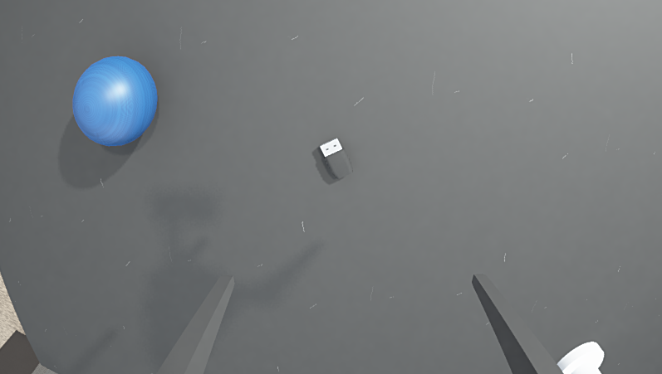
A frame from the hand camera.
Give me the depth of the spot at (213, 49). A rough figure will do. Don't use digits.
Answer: Twenty-three centimetres.
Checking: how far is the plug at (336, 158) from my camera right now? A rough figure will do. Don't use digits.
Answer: Twenty-five centimetres.
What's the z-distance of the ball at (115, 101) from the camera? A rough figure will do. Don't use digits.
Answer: Eighteen centimetres.
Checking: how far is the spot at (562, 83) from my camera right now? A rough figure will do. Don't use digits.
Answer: Twenty-three centimetres.
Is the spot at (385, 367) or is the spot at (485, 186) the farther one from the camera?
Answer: The spot at (385, 367).
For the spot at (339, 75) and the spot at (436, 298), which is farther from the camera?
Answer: The spot at (436, 298).
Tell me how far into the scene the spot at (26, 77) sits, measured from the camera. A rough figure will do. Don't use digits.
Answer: Twenty-three centimetres.
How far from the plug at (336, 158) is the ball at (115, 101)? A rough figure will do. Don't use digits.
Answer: Sixteen centimetres.
